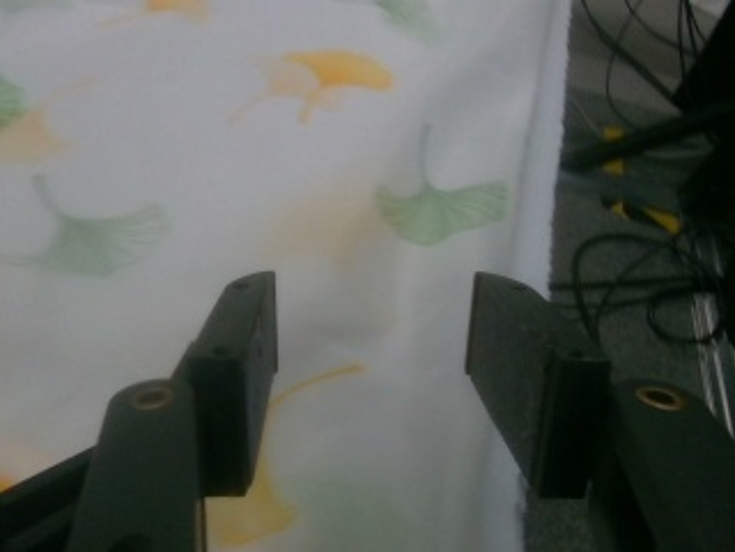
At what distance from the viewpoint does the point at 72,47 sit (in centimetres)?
24.7

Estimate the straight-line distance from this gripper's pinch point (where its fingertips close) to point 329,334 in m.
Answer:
0.06

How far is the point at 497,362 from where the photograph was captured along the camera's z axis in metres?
0.09

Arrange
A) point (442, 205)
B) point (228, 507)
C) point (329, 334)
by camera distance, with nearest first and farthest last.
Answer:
1. point (228, 507)
2. point (329, 334)
3. point (442, 205)

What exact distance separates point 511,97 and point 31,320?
0.23 metres

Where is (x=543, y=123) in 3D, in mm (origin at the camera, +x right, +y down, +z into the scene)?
(81, -71, 237)

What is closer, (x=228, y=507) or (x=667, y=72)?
(x=228, y=507)

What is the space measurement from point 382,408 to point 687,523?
0.11m

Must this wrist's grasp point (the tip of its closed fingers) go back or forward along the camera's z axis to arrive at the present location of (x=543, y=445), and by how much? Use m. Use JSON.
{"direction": "back", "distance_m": 0.038}

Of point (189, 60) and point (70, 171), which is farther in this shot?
point (189, 60)

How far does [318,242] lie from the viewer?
0.613ft

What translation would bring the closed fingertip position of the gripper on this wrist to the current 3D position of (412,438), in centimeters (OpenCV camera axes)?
(1.3, 4.2, 3.7)

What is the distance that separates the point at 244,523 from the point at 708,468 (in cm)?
11.0

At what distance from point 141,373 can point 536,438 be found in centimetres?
11.9

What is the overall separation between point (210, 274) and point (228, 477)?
0.370ft

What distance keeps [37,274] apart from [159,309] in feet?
0.15

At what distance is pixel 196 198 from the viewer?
194 mm

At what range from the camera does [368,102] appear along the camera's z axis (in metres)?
0.24

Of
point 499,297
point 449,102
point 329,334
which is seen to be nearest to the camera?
point 499,297

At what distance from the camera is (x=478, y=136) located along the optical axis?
0.770ft

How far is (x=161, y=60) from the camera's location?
24.7cm

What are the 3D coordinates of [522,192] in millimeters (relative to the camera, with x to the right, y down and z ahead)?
(63, -35, 211)

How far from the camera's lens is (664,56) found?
1110mm

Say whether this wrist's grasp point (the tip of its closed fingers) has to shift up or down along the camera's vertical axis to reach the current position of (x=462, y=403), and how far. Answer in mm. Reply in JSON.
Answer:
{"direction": "down", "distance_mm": 33}

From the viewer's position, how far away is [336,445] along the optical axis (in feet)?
0.48

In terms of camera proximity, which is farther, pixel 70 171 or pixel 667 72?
pixel 667 72

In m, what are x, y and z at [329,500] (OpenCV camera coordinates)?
(-0.011, 0.062, 0.137)
